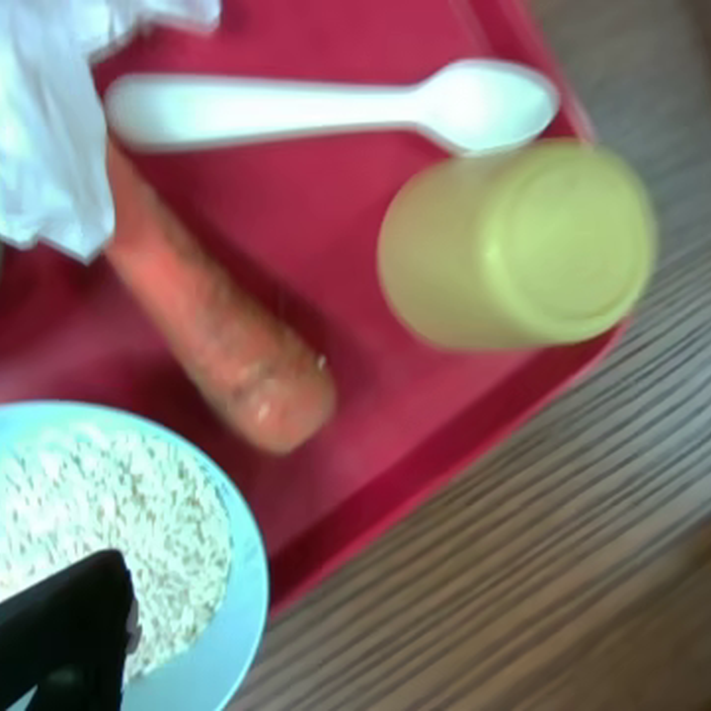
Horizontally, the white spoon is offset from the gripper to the right.
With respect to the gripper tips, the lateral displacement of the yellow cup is twenty millimetres right.
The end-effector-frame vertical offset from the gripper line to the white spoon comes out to fifty-one millimetres up.
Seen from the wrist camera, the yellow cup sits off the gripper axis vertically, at twenty-seven millimetres up.
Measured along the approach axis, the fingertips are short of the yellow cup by ninety-nine millimetres.
